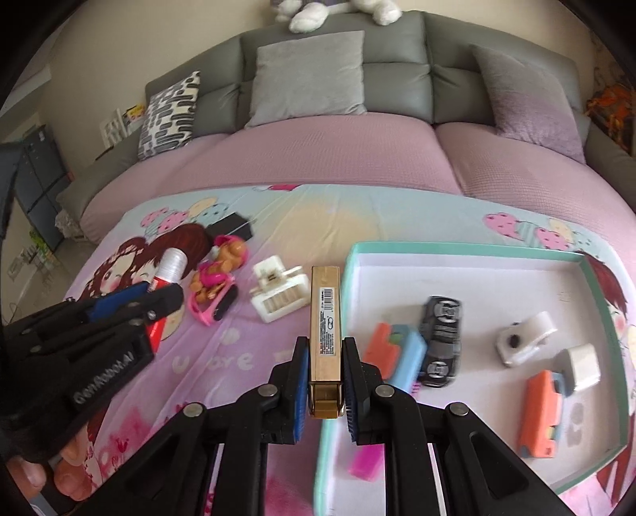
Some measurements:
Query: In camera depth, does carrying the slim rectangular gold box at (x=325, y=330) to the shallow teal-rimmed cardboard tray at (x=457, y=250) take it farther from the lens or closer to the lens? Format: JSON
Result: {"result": "farther"}
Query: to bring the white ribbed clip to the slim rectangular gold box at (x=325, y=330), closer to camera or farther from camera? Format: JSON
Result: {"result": "closer"}
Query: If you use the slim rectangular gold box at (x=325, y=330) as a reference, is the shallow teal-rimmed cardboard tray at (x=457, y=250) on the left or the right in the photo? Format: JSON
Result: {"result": "right"}
